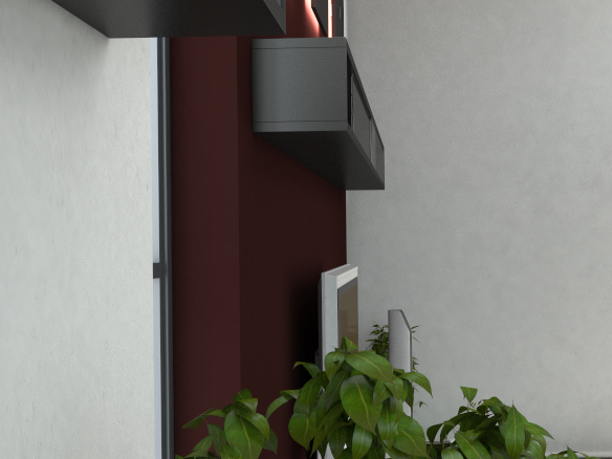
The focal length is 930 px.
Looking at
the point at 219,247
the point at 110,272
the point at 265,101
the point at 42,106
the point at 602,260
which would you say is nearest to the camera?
the point at 42,106

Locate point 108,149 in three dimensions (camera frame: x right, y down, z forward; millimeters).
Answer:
(-335, -136, 1614)

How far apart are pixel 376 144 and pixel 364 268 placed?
1.81 m

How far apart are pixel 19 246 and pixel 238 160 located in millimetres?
1542

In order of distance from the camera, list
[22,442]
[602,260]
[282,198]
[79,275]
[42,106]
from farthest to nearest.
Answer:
[602,260], [282,198], [79,275], [42,106], [22,442]

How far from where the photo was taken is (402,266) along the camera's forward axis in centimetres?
693

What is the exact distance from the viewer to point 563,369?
6780mm

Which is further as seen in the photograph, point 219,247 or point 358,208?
point 358,208

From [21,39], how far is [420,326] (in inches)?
230

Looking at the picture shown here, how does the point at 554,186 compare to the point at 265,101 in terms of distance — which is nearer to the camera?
the point at 265,101

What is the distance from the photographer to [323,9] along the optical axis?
15.9 feet

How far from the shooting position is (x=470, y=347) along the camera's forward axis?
6863 mm

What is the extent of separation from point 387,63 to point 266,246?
13.1 feet

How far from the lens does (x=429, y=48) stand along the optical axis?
6.92 metres

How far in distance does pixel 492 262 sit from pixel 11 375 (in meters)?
5.89

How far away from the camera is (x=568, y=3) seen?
22.3 ft

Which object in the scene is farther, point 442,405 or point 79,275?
point 442,405

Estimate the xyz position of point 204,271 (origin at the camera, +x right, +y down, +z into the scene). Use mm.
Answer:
(-296, 125, 2774)

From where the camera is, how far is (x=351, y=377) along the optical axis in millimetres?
1079

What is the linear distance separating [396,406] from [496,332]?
19.6 ft

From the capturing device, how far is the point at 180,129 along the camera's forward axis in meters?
2.79

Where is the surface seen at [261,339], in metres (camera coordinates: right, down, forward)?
(-0.15, 0.37, 3.13)

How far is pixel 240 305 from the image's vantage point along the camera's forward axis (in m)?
2.77
